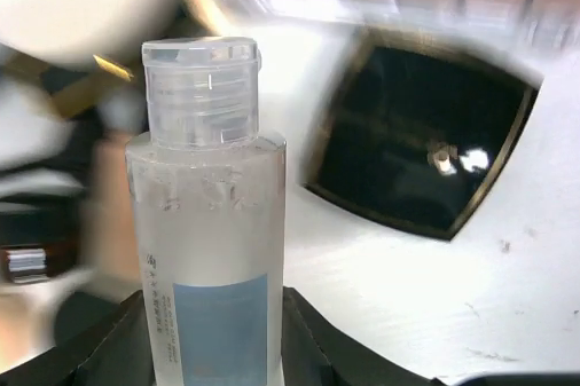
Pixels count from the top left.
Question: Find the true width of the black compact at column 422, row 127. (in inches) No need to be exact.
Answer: 3 inches

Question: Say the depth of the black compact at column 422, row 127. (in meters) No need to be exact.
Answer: 0.17 meters

